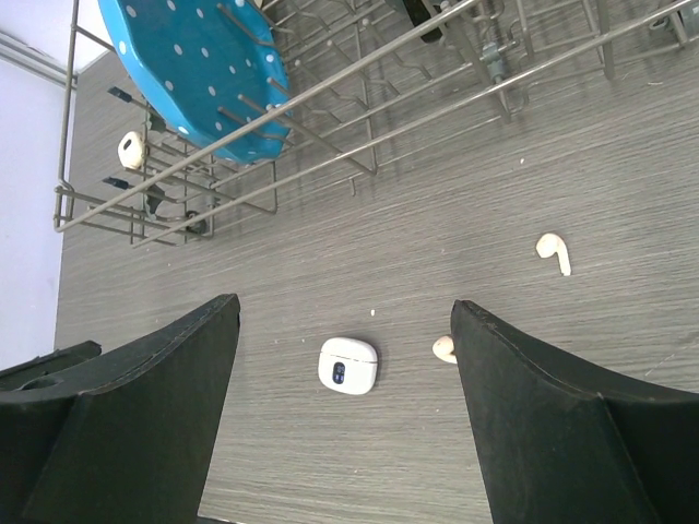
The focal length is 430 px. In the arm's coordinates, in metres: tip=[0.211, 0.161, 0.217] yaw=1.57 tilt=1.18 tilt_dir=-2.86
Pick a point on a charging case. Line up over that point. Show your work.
Charging case: pixel (347, 362)
Going straight down, the gripper lands at: (502, 337)
Gap right in the picture ~ -0.119 m
Gap up in the picture ~ -0.020 m
Picture right, in the arm's axes = (cos(yaw), sin(yaw)) = (cos(1.57), sin(1.57)) = (0.001, 1.000)
Picture up, in the arm's axes = (-sin(yaw), cos(yaw)) = (-1.000, 0.001)
Move = gap right * picture right + gap up * picture up = -0.119 * (0.001, 1.000) + (-0.020) * (-1.000, 0.001) = (0.020, -0.119) m
Target = tip + move = (0.211, 0.161) + (0.020, -0.119) = (0.231, 0.042) m
Length of the move = sqrt(0.020**2 + (-0.119)**2) = 0.121 m
Lined up before the move (within 0.02 m)? 0.121 >= 0.02, so no
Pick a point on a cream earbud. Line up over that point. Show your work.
Cream earbud: pixel (549, 246)
Going straight down, the gripper lands at: (502, 337)
Gap right in the picture ~ 0.040 m
Gap up in the picture ~ 0.061 m
Picture right, in the arm's axes = (cos(yaw), sin(yaw)) = (cos(1.57), sin(1.57)) = (0.001, 1.000)
Picture up, in the arm's axes = (-sin(yaw), cos(yaw)) = (-1.000, 0.001)
Move = gap right * picture right + gap up * picture up = 0.040 * (0.001, 1.000) + 0.061 * (-1.000, 0.001) = (-0.061, 0.040) m
Target = tip + move = (0.211, 0.161) + (-0.061, 0.040) = (0.150, 0.201) m
Length of the move = sqrt((-0.061)**2 + 0.040**2) = 0.073 m
Lined up before the move (within 0.02 m)? 0.073 >= 0.02, so no
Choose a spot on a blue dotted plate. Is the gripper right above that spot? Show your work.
Blue dotted plate: pixel (190, 60)
Going straight down, the gripper lands at: (502, 337)
Gap right in the picture ~ -0.163 m
Gap up in the picture ~ 0.194 m
Picture right, in the arm's axes = (cos(yaw), sin(yaw)) = (cos(1.57), sin(1.57)) = (0.001, 1.000)
Picture up, in the arm's axes = (-sin(yaw), cos(yaw)) = (-1.000, 0.001)
Move = gap right * picture right + gap up * picture up = -0.163 * (0.001, 1.000) + 0.194 * (-1.000, 0.001) = (-0.194, -0.163) m
Target = tip + move = (0.211, 0.161) + (-0.194, -0.163) = (0.017, -0.002) m
Length of the move = sqrt((-0.194)**2 + (-0.163)**2) = 0.253 m
Lined up (within 0.02 m)? 0.253 >= 0.02, so no
